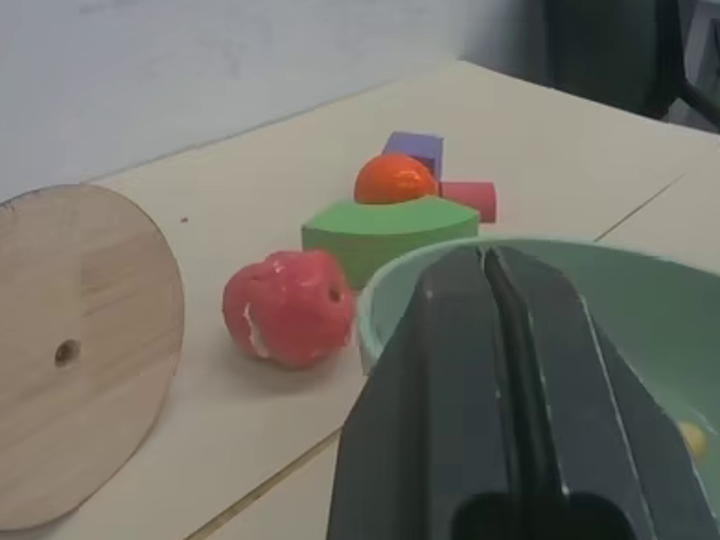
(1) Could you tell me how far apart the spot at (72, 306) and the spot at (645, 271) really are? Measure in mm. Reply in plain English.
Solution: Just about 234 mm.
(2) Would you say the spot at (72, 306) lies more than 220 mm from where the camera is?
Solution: Yes
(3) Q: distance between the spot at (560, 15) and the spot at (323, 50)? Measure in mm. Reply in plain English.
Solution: Looks like 367 mm.
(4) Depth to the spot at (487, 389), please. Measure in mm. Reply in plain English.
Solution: About 63 mm.
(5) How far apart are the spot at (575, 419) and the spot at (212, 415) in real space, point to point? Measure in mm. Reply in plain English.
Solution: Around 348 mm, point to point.
